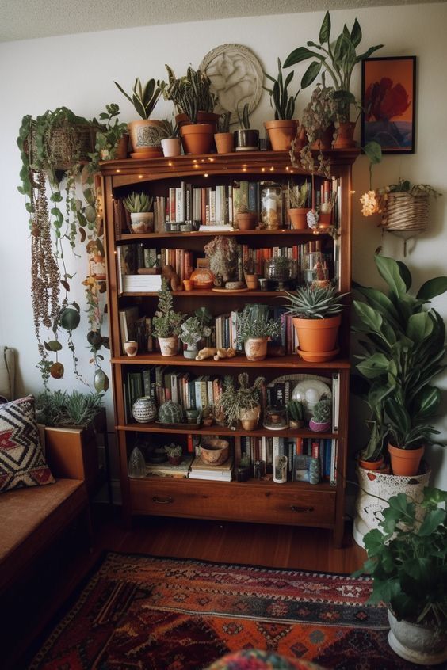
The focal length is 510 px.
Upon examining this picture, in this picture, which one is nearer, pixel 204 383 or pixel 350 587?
pixel 350 587

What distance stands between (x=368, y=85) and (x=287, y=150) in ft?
1.87

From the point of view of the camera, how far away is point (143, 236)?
2.58 meters

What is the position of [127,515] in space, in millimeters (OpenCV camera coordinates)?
(-517, 968, 2746)

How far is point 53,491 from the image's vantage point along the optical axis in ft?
7.89

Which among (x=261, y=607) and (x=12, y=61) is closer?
(x=261, y=607)

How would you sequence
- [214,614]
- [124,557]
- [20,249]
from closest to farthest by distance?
[214,614], [124,557], [20,249]

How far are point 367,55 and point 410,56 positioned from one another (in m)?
0.30

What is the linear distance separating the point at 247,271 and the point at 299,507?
1216 mm

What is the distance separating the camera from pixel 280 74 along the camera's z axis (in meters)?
2.37

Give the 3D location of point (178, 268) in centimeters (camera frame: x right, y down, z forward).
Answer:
(-23, -35, 268)

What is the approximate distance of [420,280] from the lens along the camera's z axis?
8.50 ft

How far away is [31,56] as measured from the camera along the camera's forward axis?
2764mm

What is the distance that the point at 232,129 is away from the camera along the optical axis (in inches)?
104

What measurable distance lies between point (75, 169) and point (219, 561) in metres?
2.07

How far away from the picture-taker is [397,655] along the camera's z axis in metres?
1.91

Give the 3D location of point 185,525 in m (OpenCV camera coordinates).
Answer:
(-0.21, 1.04, 2.79)

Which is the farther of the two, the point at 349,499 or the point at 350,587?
the point at 349,499

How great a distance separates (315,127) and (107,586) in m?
2.25

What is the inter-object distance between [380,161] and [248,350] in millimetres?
1086

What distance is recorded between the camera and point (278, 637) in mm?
2002

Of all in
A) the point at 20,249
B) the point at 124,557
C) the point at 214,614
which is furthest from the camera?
the point at 20,249

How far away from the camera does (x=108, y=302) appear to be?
2.61 m
